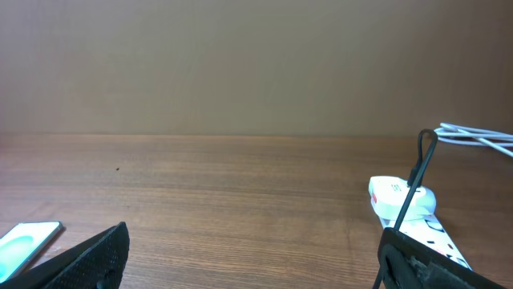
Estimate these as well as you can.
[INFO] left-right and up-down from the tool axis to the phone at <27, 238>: Left by 30.6cm and down by 18.8cm.
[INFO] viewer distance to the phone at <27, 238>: 34.7cm.
